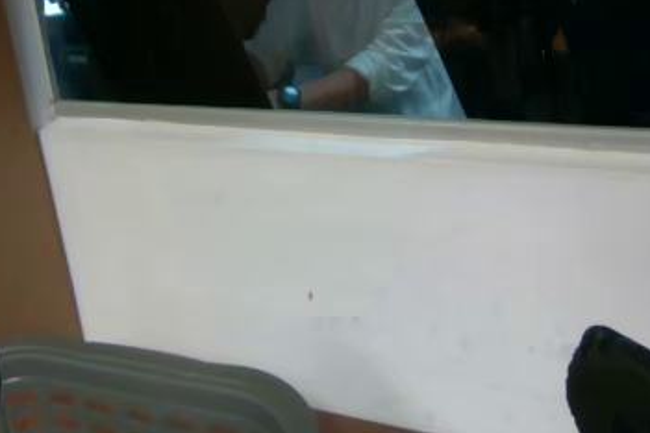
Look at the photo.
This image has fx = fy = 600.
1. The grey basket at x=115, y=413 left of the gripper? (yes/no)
Yes.
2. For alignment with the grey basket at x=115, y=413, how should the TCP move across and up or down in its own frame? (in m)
0.125 meters to the left, then 0.313 meters down.
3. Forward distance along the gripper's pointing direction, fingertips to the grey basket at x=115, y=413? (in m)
About 0.251 meters.
